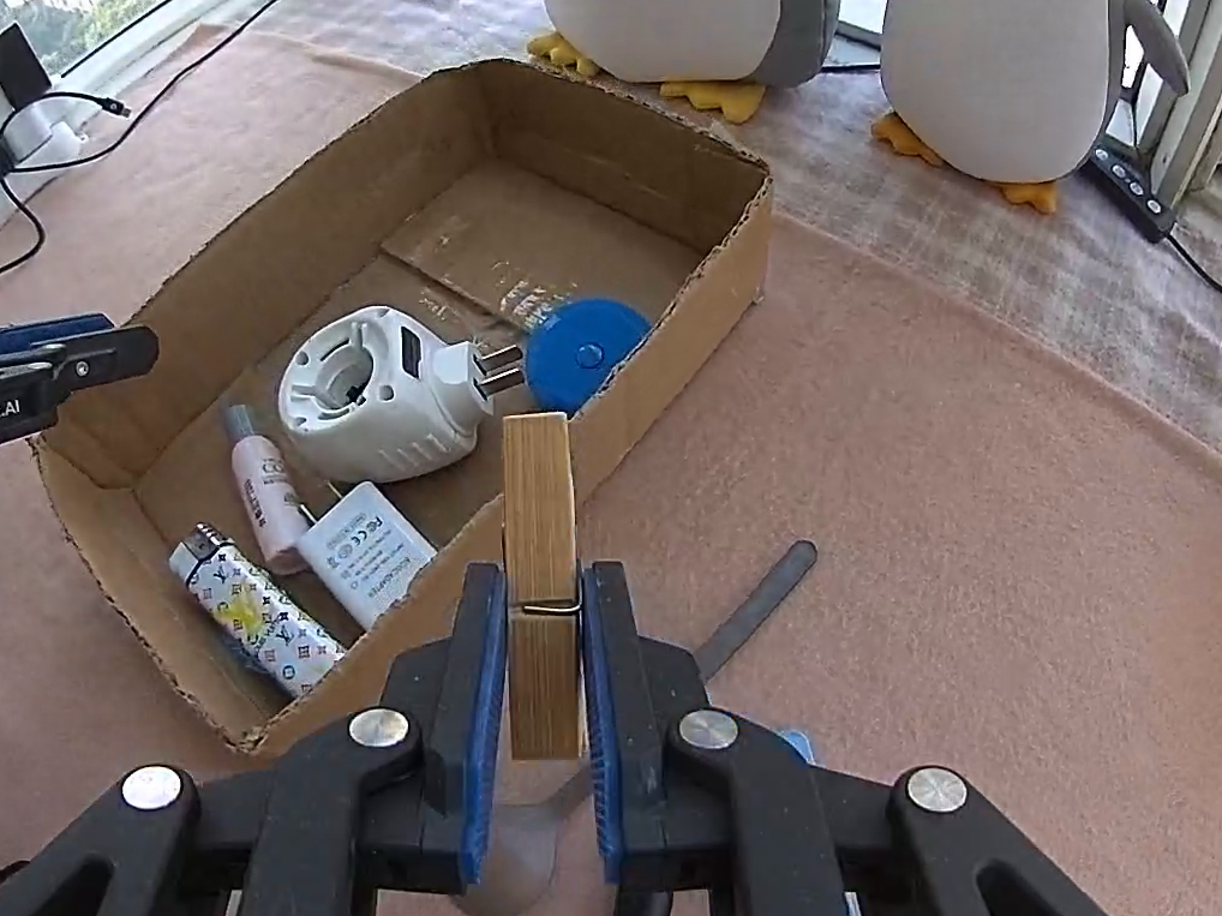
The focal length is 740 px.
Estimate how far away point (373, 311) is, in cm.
25.1
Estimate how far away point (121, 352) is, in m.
0.236
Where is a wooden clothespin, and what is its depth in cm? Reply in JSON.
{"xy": [541, 526], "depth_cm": 11.9}
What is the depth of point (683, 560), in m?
0.241
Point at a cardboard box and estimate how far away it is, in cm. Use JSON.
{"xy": [502, 190], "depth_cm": 34.7}
